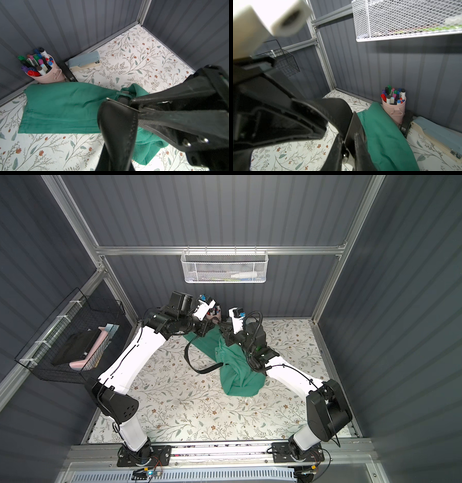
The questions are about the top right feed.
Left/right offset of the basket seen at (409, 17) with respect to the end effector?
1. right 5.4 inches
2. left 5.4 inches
1. right 5.4 inches
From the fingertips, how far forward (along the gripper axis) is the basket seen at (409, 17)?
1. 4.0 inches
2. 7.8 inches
2. 7.8 inches
